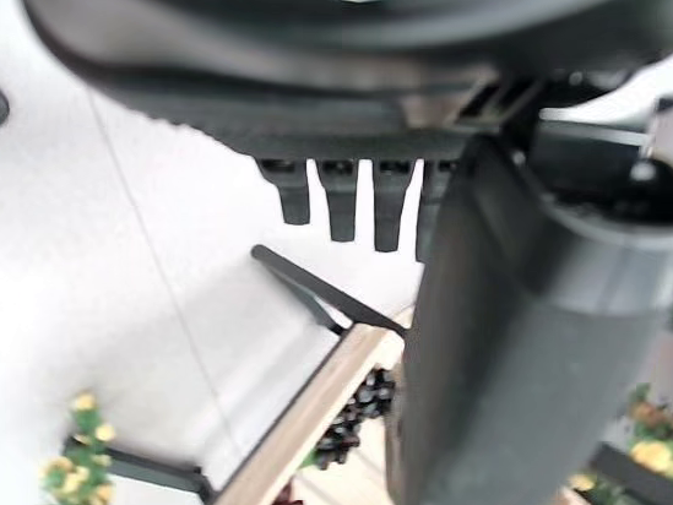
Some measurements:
What's the as-the-crow-flies distance from the surface at (61,190) to the surface at (115,348)?
Answer:
25.6 cm
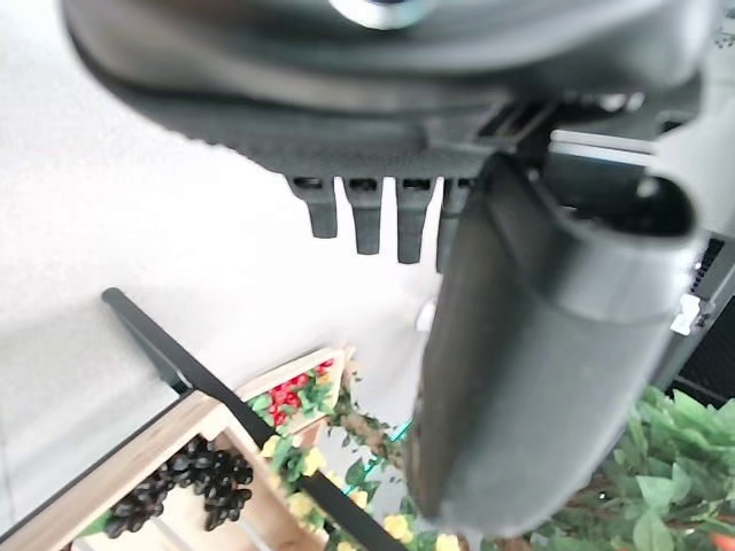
What's the as-the-crow-flies distance from the surface at (90,292) to the surface at (474,313)?
Answer:
78.7 cm
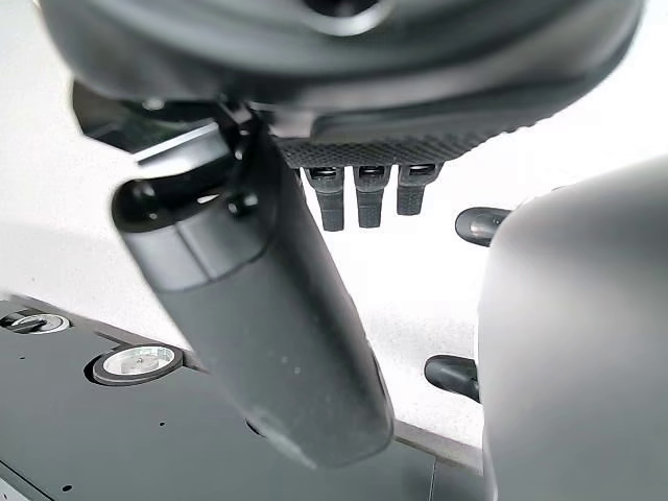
What's the as-the-crow-flies distance from the surface at (414,396) to the surface at (311,156)?
Answer:
64.0 cm
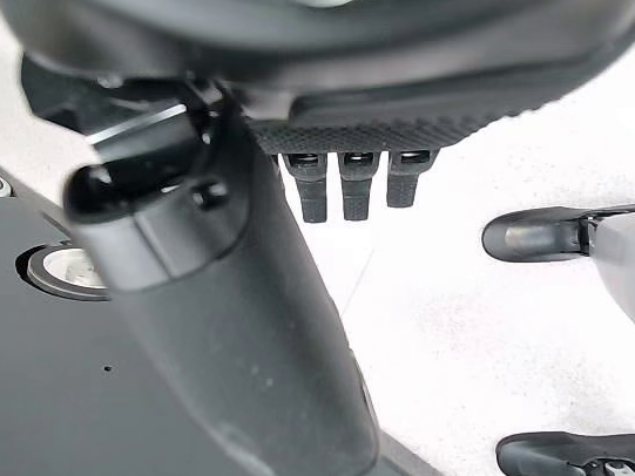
What's the as-the-crow-flies distance from the surface at (247,432) to the surface at (427,130)?
Answer:
7.2 cm
